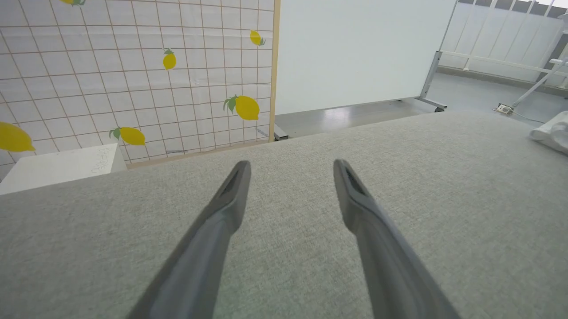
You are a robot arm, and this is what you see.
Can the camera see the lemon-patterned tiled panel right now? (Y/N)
Y
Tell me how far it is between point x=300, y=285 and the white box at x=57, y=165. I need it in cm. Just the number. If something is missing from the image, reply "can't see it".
68
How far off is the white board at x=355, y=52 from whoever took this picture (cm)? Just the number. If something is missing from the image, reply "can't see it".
102
